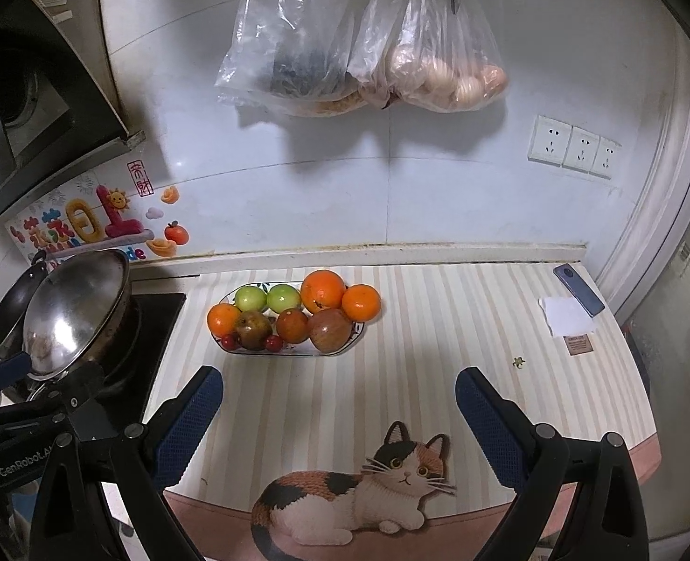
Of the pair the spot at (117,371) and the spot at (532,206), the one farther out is the spot at (532,206).
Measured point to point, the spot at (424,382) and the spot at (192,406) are 38.8 cm apart.
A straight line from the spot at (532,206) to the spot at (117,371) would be 88.1 cm long.
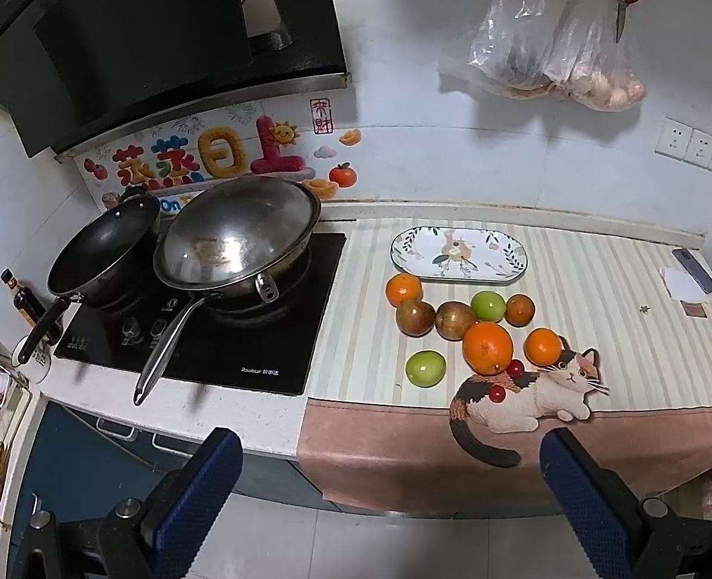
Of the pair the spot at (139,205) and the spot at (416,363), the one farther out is the spot at (139,205).
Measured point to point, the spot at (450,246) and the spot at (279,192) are 36.4 cm apart.
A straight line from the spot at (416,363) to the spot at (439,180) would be 42.8 cm long.
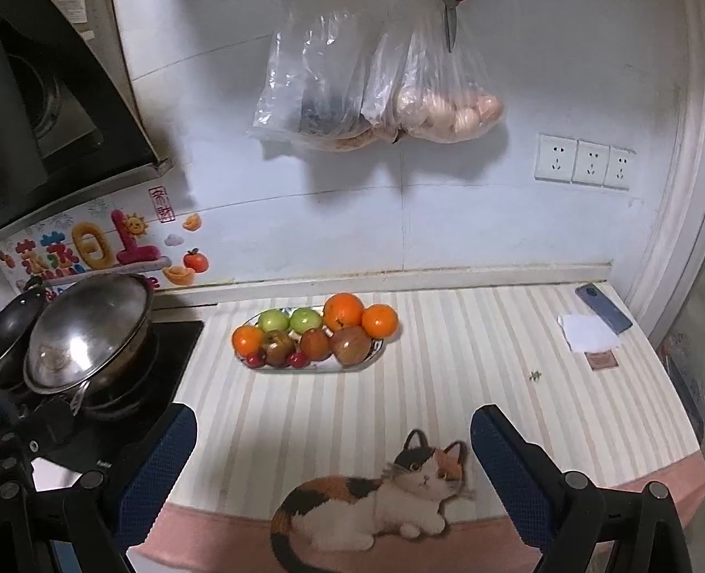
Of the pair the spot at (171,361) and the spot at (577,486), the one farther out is the spot at (171,361).
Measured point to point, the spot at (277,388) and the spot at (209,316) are 27.1 cm apart.
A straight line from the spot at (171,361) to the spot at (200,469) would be 25.6 cm long.
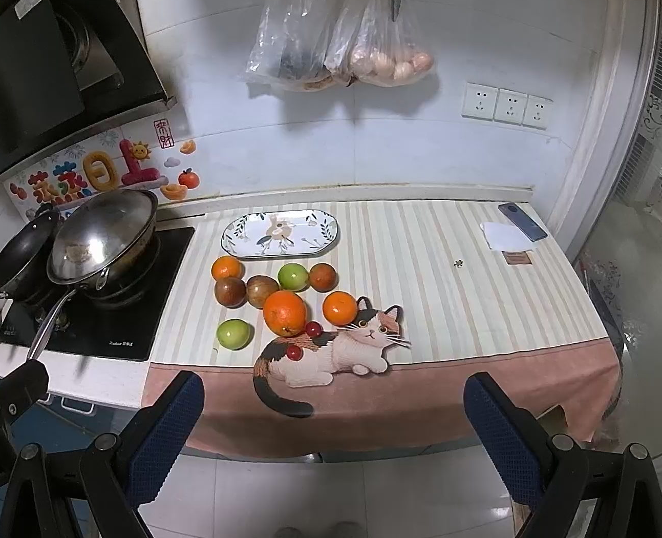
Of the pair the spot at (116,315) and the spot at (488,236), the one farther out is the spot at (488,236).
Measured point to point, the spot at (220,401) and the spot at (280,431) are 11.5 cm apart.
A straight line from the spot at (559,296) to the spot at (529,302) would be 9.5 cm long.
